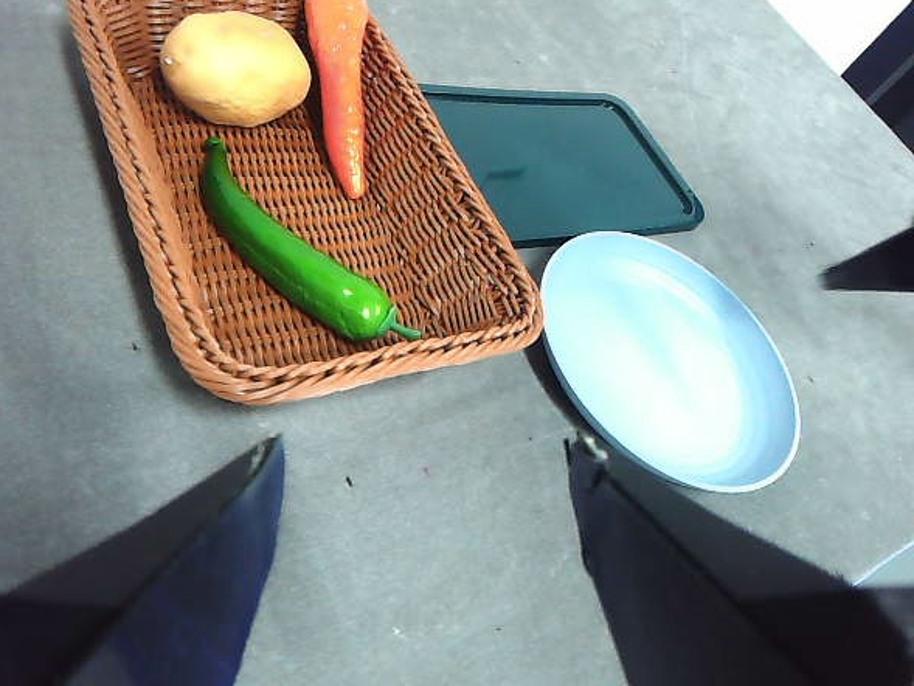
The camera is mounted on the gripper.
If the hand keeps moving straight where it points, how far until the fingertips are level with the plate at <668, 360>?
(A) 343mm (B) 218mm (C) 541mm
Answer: (A) 343mm
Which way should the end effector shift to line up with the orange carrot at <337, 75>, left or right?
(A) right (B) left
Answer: (B) left
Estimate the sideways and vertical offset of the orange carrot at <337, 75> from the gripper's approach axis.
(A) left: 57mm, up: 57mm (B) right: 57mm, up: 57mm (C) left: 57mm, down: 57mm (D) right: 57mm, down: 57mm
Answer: (A) left: 57mm, up: 57mm
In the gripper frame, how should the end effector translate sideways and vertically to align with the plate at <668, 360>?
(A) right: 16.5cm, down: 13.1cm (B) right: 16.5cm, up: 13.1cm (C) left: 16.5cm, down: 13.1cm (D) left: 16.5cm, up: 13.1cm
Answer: (A) right: 16.5cm, down: 13.1cm
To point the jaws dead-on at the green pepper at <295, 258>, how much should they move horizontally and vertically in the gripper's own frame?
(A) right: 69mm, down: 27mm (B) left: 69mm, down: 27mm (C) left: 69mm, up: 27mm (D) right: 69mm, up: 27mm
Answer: (B) left: 69mm, down: 27mm
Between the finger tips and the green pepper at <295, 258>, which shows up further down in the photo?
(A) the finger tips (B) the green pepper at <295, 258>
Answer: (A) the finger tips
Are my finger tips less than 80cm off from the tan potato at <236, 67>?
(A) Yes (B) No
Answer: (A) Yes
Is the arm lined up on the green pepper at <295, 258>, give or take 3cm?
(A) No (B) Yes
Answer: (A) No
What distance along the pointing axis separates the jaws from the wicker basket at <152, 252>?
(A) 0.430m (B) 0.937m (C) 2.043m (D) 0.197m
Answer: (D) 0.197m
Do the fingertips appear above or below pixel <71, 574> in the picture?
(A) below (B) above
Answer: (B) above
